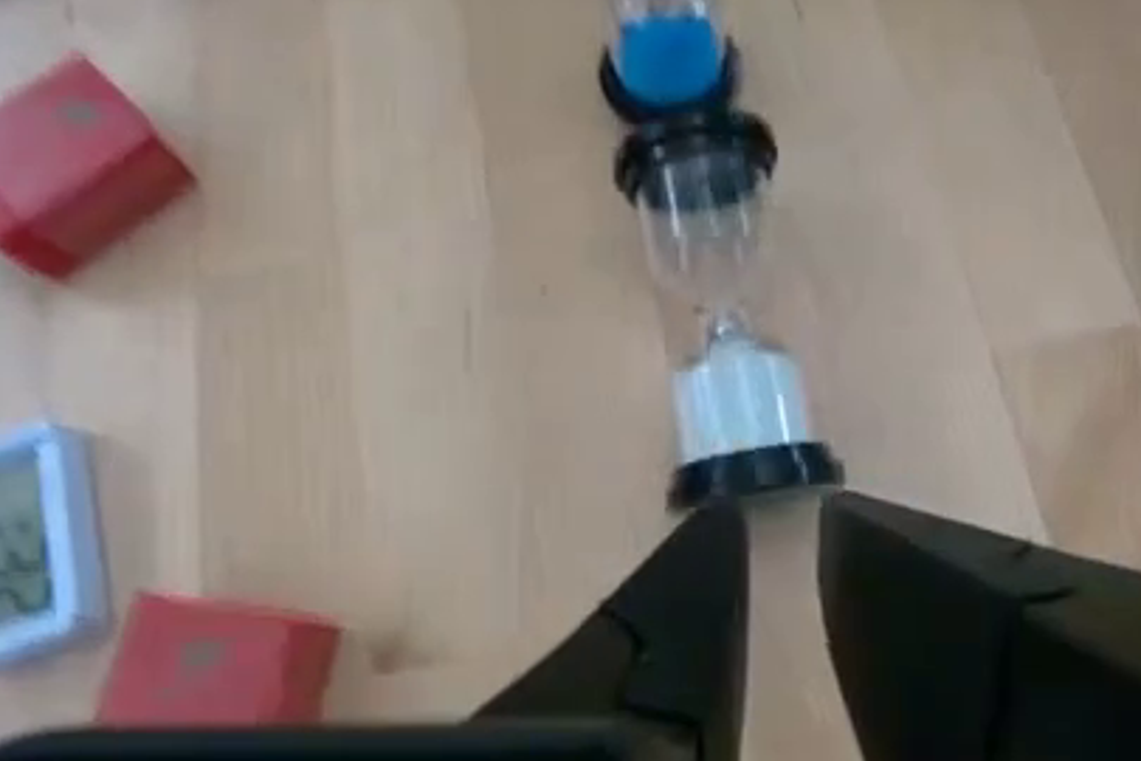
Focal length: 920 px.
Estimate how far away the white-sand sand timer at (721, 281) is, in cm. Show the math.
Actual span ≈ 11.1 cm
Endpoints: (694, 114), (756, 495)
Apparent span = √((756 - 694)² + (495 - 114)²) = 386 px
Distance from the camera = focal length · actual span / apparent span = 920 · 11.1 / 386 = 26.5 cm
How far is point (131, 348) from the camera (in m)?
0.281
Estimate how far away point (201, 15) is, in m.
0.321
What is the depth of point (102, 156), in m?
0.274
